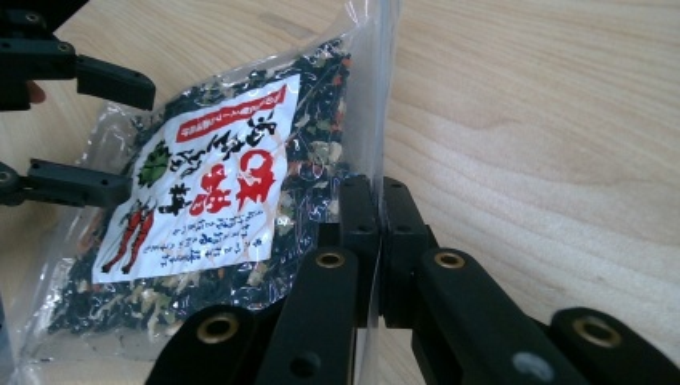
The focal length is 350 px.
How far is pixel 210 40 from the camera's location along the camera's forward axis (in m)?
0.272

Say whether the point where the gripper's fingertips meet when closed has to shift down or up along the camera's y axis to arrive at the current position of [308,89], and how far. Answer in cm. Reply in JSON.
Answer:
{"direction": "up", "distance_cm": 5.8}

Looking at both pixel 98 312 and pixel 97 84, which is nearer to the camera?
pixel 98 312

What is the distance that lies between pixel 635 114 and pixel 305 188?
5.41 inches

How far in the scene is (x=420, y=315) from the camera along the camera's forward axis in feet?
0.250

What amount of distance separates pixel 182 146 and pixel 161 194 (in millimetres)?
30

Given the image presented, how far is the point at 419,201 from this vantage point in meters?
0.155

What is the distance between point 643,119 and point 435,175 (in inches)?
3.29

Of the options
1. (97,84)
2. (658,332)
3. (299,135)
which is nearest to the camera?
(658,332)

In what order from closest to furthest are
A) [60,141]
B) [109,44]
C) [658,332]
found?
[658,332] → [60,141] → [109,44]

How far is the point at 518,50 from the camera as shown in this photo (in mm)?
172

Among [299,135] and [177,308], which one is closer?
[177,308]

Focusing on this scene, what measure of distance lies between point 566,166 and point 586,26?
0.078 metres

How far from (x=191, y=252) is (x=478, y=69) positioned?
16.3cm

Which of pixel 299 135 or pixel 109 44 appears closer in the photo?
pixel 299 135

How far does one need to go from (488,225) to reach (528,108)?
6.0cm

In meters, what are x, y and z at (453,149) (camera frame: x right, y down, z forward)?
(0.052, -0.019, 0.160)

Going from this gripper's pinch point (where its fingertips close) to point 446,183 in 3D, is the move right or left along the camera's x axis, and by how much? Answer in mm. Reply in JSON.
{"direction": "right", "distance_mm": 39}

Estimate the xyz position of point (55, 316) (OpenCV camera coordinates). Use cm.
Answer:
(-15.1, 6.6, 18.4)

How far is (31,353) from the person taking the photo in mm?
188

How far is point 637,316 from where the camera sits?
112 mm

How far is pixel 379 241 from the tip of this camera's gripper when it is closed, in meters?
0.031

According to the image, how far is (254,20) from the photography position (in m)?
0.265

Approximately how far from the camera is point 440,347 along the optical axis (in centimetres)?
6.8

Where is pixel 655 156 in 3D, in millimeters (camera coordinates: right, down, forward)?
(120, -14, 131)

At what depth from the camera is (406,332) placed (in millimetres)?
133

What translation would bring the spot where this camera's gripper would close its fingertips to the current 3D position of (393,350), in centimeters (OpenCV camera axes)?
(1.2, 5.3, 1.9)
